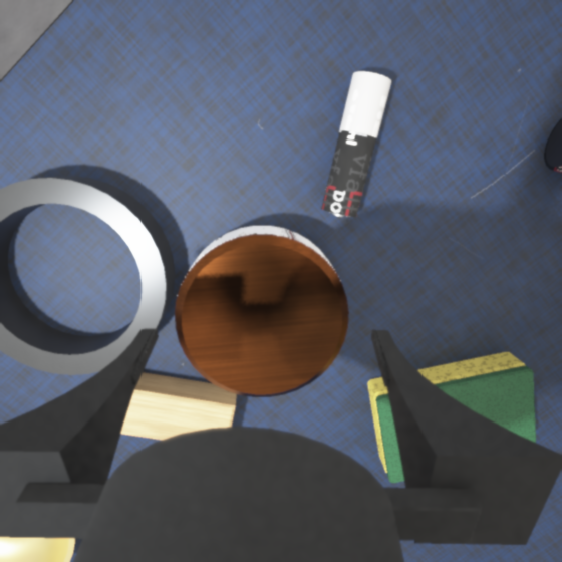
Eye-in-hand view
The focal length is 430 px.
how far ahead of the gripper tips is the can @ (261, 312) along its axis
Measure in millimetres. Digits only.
29
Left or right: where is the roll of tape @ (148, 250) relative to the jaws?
left
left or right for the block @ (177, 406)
left
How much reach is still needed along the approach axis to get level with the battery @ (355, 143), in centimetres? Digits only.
6.6
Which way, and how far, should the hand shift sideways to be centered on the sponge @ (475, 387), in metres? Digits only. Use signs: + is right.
0.111
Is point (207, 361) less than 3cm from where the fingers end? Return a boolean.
false
